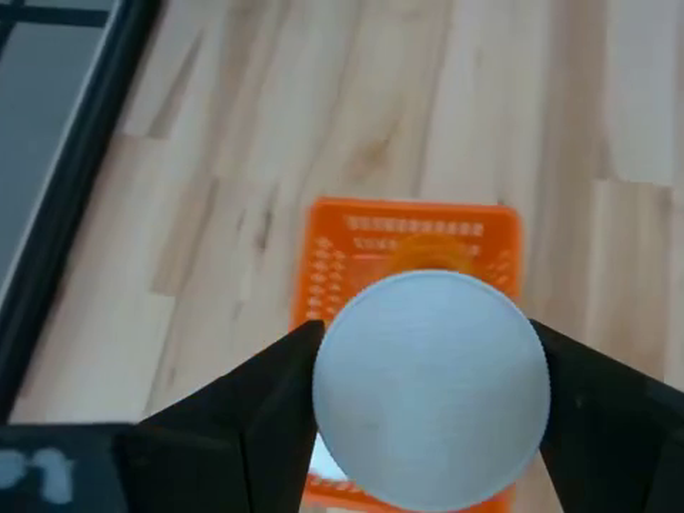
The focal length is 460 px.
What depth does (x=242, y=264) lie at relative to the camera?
31.8 centimetres

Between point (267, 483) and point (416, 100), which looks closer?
point (267, 483)

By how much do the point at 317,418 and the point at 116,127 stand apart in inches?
14.23

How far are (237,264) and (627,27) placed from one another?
1.033 ft

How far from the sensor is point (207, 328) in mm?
311

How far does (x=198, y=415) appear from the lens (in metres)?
0.064

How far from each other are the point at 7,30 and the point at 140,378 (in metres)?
1.924

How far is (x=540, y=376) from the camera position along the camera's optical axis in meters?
0.083

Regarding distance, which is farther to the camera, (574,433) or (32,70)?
(32,70)

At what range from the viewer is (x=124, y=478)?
0.039 meters

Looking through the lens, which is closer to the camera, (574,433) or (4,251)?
(574,433)

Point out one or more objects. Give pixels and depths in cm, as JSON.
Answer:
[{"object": "pill bottle", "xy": [431, 388], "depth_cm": 8.3}]

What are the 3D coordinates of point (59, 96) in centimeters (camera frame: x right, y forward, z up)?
(-90.8, 156.6, 51.7)

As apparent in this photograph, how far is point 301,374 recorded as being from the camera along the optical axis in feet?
0.275

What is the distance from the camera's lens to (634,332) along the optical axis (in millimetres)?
250

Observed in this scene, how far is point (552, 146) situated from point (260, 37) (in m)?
0.239

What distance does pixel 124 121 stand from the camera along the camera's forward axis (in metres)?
0.376

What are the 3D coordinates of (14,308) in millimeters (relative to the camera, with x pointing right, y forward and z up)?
(-222, 332, -36)
